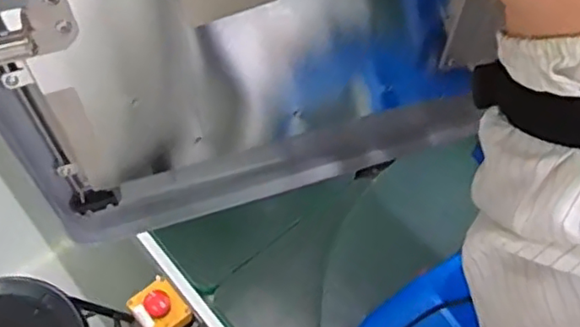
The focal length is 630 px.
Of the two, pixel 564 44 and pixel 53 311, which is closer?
pixel 564 44

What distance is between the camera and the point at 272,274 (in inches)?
37.79

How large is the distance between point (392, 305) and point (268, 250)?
0.235 metres

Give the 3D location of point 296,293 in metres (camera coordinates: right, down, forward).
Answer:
(0.010, 0.195, 0.940)

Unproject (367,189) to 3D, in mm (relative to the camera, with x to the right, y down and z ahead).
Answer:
(123, 42, 1001)

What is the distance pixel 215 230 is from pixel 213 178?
0.506m

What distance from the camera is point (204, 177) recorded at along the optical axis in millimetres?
491

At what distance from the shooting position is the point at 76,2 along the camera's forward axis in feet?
1.749

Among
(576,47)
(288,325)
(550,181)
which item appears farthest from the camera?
(288,325)

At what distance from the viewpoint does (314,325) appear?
2.975 ft

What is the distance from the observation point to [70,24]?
310 mm

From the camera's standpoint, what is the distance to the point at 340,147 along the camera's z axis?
509 millimetres

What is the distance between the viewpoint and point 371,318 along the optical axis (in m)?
0.818

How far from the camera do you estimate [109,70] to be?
585 millimetres

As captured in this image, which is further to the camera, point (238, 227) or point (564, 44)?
point (238, 227)

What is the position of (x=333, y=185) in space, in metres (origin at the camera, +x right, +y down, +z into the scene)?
(0.069, 0.035, 1.014)

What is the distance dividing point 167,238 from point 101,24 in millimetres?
475

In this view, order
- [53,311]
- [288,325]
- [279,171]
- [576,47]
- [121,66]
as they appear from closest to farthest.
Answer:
[576,47] < [279,171] < [121,66] < [288,325] < [53,311]

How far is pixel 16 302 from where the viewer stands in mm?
1084

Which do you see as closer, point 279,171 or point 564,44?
point 564,44

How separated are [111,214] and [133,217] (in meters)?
0.018

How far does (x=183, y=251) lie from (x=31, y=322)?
325mm

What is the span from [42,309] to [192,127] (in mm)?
569
